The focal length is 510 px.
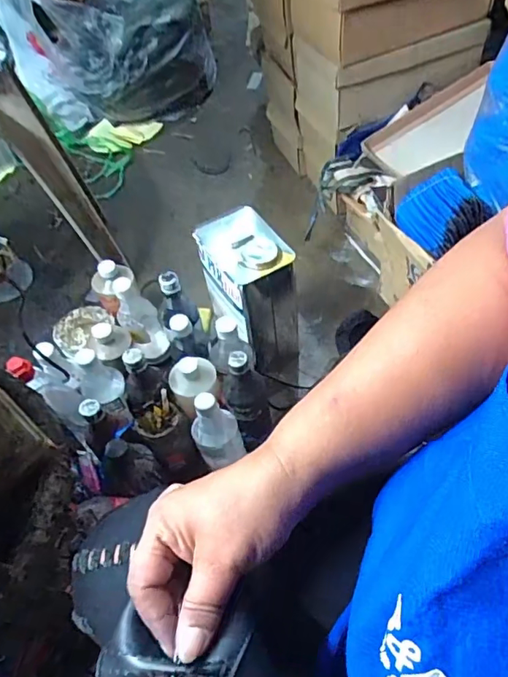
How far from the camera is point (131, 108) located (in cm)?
144.5

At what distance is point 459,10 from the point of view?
98.1 cm

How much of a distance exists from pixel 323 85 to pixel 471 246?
0.795 m

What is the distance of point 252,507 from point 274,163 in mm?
1190

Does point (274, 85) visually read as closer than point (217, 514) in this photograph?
No

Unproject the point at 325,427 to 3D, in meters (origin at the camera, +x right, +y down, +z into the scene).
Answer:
(0.040, 0.050, 0.273)

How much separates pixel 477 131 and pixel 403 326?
0.632 metres

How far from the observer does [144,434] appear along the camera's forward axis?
747mm

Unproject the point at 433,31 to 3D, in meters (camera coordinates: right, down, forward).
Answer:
(0.323, -0.529, 0.988)

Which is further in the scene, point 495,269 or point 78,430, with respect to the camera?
point 78,430

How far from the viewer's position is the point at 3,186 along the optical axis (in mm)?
1370

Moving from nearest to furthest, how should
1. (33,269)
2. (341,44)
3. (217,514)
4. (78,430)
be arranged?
(217,514)
(78,430)
(341,44)
(33,269)

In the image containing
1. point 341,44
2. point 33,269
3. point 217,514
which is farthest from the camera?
point 33,269

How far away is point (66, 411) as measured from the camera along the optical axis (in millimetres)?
811

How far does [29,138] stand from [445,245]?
2.183ft

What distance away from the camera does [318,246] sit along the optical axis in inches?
44.46

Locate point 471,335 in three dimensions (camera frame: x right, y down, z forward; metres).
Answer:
(0.122, -0.001, 0.277)

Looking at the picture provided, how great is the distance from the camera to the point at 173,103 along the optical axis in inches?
57.93

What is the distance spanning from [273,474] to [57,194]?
2.717ft

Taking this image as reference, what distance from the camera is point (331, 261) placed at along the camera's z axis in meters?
1.105

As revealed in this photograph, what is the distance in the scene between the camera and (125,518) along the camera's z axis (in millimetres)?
360

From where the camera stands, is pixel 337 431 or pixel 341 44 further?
pixel 341 44

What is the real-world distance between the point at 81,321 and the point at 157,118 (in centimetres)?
74.9
